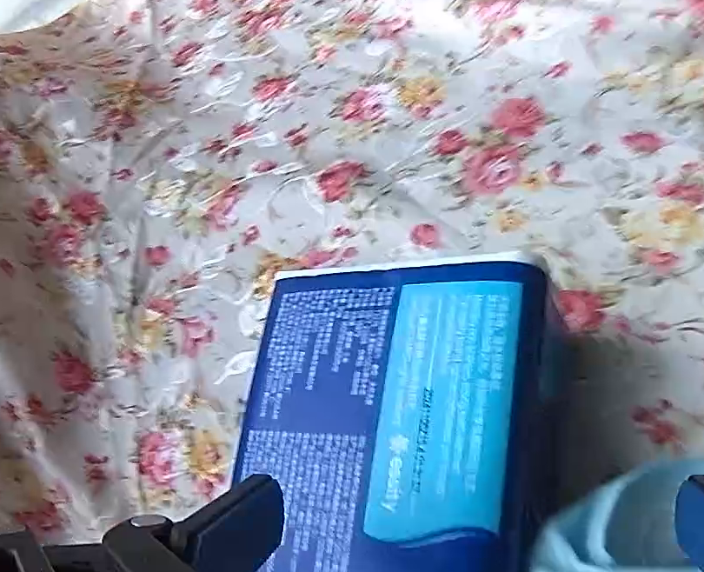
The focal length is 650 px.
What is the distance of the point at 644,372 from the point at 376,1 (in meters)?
0.270

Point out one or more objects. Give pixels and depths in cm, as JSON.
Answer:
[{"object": "light blue mask", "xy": [597, 564], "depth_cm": 13.9}, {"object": "blue tissue pack", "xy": [388, 399], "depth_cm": 17.4}]

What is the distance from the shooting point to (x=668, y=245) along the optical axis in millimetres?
217

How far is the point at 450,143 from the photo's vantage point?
0.286 m

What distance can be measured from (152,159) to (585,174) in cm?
24.6

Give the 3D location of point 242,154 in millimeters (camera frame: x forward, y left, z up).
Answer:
(348, 61, 71)

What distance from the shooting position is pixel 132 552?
84 mm

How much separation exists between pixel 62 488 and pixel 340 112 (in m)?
0.231

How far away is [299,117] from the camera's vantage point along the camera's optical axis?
0.342 metres

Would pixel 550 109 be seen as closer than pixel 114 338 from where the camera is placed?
Yes

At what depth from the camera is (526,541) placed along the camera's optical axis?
0.151 m

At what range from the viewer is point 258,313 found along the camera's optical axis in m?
0.289

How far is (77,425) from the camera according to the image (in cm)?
30.0

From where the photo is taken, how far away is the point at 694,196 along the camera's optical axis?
22.2 centimetres

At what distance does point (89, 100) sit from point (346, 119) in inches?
7.58

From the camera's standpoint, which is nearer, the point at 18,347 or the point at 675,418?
the point at 675,418

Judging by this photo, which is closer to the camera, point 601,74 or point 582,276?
point 582,276

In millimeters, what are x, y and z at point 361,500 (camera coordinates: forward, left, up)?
(164, -1, -56)
